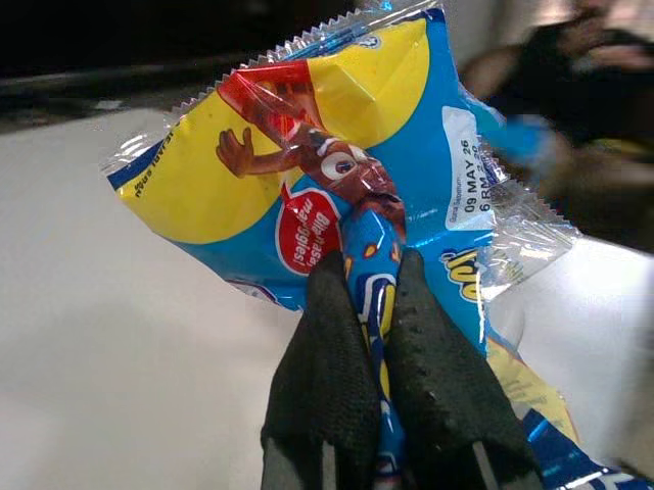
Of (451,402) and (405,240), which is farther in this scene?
(405,240)

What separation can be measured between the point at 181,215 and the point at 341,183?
0.04 m

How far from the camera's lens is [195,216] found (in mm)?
105

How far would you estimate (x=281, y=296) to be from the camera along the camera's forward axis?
0.12 m

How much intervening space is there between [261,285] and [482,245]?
63 mm

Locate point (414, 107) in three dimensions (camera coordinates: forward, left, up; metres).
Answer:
(0.099, -0.021, 0.033)

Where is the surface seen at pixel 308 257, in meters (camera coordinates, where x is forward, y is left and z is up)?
(0.108, 0.005, -0.003)

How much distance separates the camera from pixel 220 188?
0.10 meters

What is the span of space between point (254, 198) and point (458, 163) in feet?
0.17

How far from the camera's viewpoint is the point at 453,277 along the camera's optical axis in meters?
0.10

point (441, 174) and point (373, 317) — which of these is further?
point (441, 174)

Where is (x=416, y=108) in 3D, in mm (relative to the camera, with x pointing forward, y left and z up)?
(99, -21, 33)

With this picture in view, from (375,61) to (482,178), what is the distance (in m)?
0.04

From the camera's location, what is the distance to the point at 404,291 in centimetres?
7.3

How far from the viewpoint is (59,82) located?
3.238ft

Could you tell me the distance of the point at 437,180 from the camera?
4.14 inches

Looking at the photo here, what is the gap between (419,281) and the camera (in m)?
0.08

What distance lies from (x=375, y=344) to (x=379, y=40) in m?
0.07

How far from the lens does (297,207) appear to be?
0.329 ft
